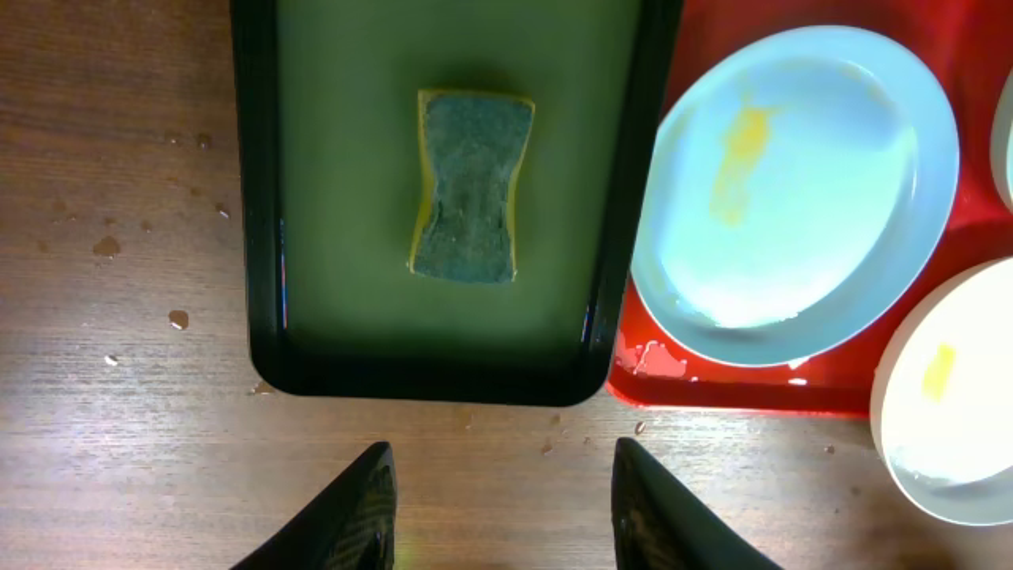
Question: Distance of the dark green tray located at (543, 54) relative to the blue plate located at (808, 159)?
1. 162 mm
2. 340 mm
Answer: 1.

